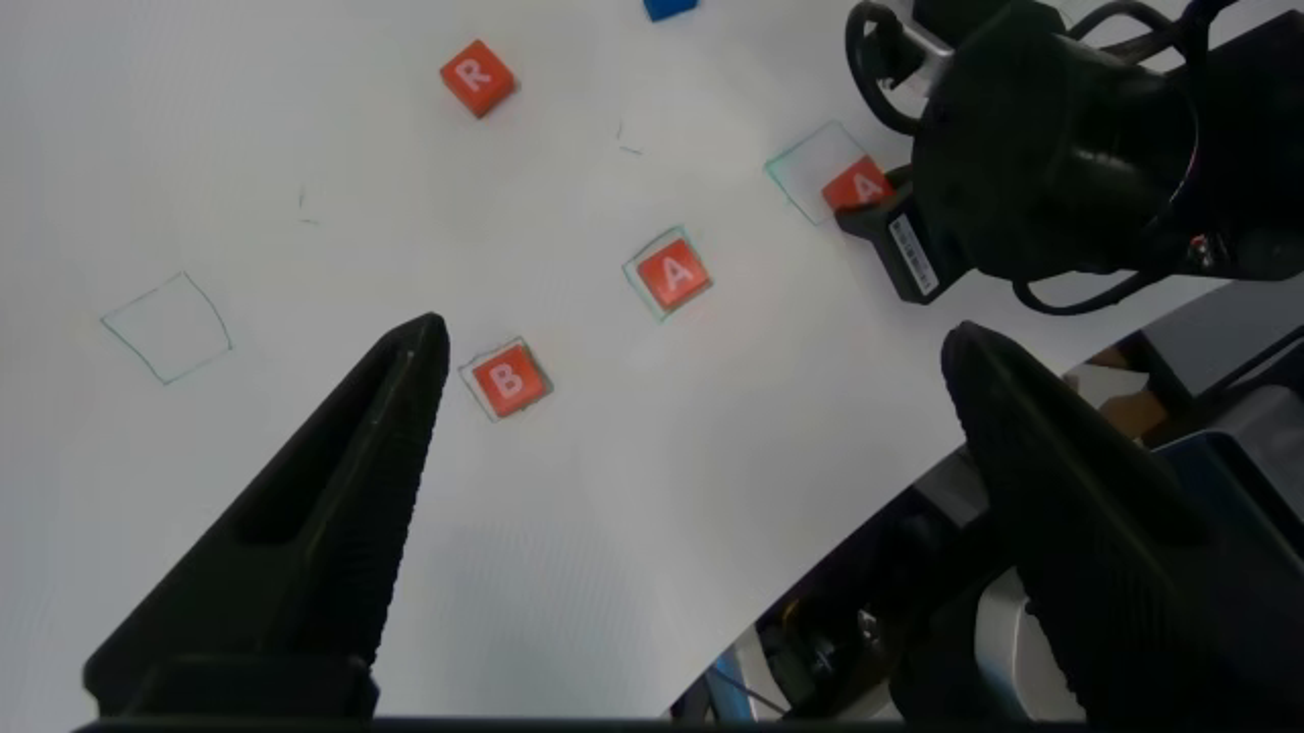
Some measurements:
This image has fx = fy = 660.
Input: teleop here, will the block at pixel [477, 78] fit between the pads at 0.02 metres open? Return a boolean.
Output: false
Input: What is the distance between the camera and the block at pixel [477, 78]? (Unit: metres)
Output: 0.367
